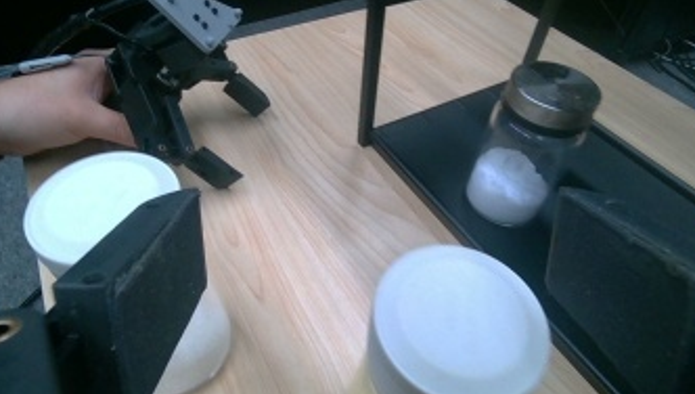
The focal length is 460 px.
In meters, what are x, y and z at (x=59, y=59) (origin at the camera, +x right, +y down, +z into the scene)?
(-0.197, -0.094, 0.300)

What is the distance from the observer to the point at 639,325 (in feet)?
0.254

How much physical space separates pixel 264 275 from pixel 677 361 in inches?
9.54

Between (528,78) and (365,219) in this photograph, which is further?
(365,219)

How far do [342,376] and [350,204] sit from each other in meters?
0.124

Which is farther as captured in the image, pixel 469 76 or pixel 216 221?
pixel 469 76

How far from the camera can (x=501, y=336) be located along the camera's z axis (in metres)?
0.136

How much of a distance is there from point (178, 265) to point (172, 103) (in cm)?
24.5

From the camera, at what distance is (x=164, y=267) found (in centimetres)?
7.8

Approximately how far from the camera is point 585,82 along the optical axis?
0.858 feet

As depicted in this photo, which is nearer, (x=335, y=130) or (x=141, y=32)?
(x=141, y=32)

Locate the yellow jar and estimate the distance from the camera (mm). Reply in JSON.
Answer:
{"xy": [444, 346], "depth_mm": 133}

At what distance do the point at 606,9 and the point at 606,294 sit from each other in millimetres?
1789

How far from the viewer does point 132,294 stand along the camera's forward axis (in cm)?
6.7

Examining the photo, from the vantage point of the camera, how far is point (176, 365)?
225 mm

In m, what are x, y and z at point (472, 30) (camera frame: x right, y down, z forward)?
(0.144, -0.193, 0.525)

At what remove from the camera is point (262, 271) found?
0.291 meters

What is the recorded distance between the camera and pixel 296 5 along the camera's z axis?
1413 millimetres
